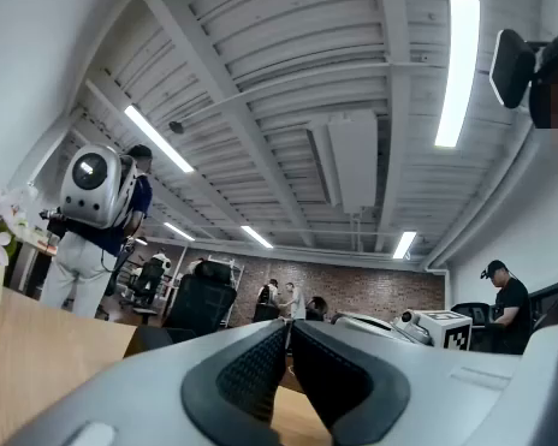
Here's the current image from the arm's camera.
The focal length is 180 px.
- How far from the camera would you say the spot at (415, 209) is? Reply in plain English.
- Its depth is about 2.68 m.
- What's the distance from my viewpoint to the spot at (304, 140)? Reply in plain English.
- Approximately 2.28 m.
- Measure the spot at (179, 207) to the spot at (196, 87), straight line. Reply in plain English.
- 3.40 m or so.
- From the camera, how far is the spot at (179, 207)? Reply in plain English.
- The camera is 4.59 m from the spot at (179, 207).
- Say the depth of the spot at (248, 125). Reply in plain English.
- I'd say 2.06 m.
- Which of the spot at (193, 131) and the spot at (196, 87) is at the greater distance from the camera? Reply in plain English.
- The spot at (193, 131).
